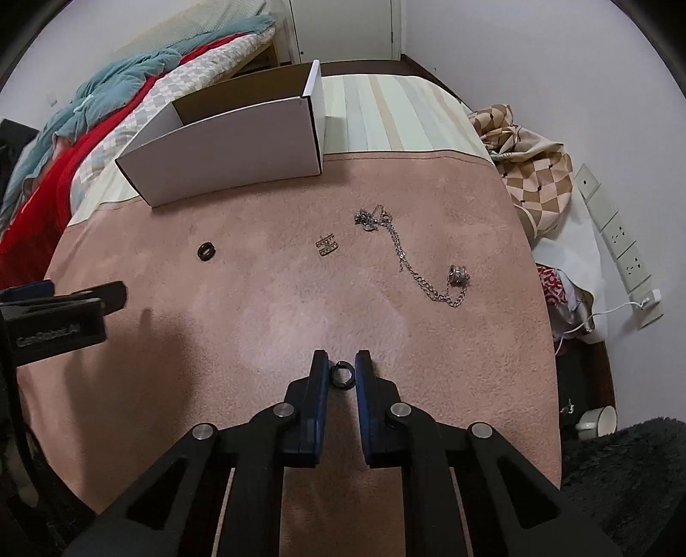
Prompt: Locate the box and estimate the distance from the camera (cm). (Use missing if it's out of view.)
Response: column 231, row 146, 16.0 centimetres

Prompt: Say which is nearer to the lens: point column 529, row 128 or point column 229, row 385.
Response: point column 229, row 385

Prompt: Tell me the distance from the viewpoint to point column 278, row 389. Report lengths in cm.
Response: 12.4

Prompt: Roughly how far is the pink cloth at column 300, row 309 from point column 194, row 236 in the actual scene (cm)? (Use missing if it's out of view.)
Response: 10.9

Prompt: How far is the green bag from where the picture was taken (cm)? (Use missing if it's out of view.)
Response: missing

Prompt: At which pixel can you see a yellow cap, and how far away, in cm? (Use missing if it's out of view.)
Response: missing

